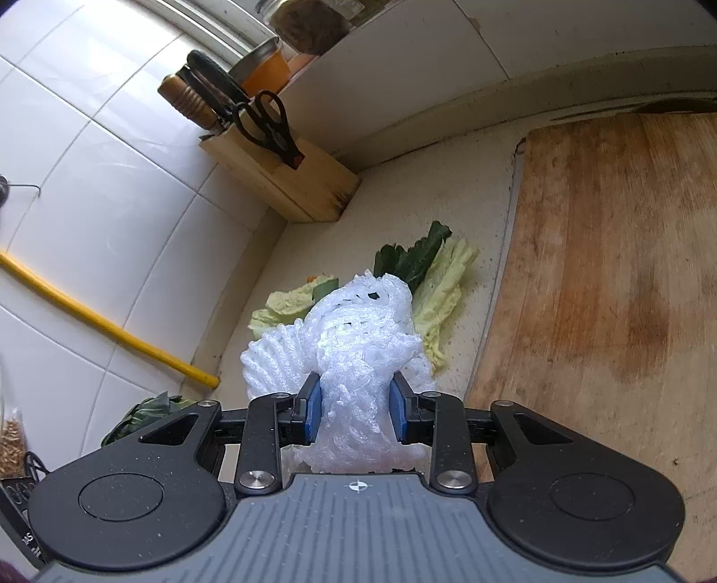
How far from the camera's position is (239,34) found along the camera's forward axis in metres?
0.430

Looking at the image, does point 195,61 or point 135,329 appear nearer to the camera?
point 195,61

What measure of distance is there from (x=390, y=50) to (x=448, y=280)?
9.53 inches

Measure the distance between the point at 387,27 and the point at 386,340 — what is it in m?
0.301

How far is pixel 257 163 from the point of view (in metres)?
0.356

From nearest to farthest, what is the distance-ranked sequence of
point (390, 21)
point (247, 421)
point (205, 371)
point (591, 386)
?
point (247, 421) < point (591, 386) < point (390, 21) < point (205, 371)

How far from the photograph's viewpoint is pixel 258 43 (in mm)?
447

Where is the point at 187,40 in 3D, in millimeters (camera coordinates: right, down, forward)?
(-311, -471, 407)

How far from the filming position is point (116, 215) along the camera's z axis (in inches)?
15.16

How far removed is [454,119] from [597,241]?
229 mm

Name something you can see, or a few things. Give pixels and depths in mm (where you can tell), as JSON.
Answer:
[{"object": "held leaves", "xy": [148, 411]}, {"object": "white foam fruit net", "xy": [359, 341]}, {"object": "wooden cutting board", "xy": [605, 269], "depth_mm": 139}]

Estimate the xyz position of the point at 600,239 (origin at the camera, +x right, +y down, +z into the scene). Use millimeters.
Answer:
(131, -34, 147)

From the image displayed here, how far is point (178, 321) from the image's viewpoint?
455 mm

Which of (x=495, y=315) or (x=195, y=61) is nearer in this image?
(x=495, y=315)

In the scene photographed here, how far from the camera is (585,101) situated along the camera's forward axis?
0.212 m

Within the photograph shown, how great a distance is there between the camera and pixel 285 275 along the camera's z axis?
45.8 cm

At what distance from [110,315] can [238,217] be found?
258 mm

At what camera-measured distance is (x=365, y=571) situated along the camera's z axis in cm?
3.6
